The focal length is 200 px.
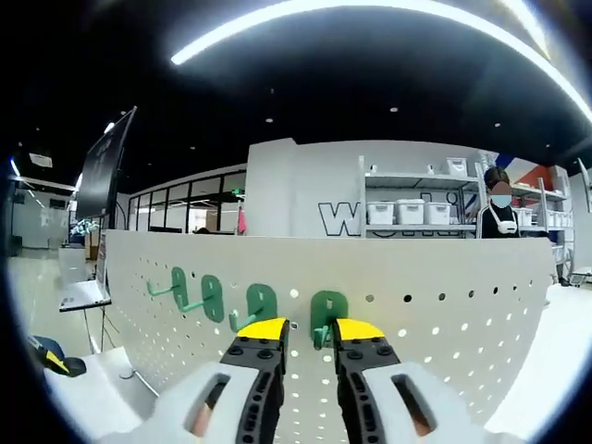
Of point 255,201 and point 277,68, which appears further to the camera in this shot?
point 255,201

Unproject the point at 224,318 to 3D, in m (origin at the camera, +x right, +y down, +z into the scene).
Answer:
(-0.073, 0.081, 0.148)

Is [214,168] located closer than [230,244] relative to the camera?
No

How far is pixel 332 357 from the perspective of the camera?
12.2cm

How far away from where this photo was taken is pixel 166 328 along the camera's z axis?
0.578 ft

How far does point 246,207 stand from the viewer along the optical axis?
2.792 m

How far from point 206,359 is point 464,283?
0.248m

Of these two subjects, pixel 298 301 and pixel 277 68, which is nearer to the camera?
pixel 298 301

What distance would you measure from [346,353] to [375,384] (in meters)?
0.024

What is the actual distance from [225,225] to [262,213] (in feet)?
4.432

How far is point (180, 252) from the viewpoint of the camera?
166mm

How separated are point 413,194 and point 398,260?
2.671 meters

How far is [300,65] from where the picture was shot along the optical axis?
144.2 centimetres

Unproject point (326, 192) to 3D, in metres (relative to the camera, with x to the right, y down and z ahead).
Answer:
(0.281, -0.484, 2.699)

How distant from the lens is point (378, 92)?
1704 mm

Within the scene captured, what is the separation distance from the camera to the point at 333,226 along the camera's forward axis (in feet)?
8.668

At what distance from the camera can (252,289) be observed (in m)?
0.141

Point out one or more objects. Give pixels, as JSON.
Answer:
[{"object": "person", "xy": [500, 211]}]
